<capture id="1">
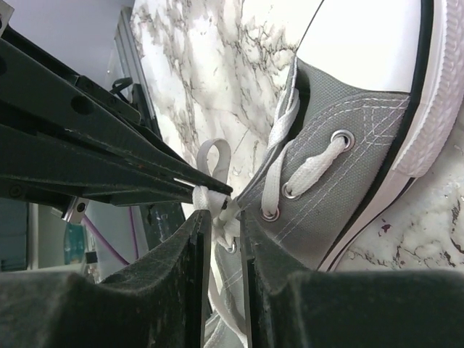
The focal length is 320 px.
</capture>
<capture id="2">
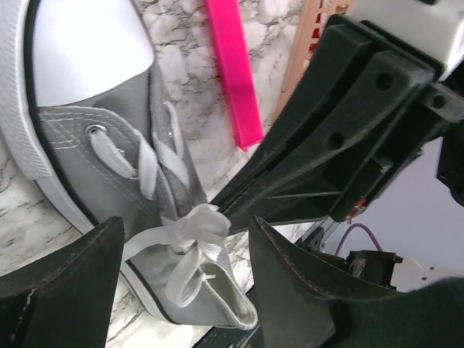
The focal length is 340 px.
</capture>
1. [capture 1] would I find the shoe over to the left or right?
right
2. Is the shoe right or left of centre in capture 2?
left
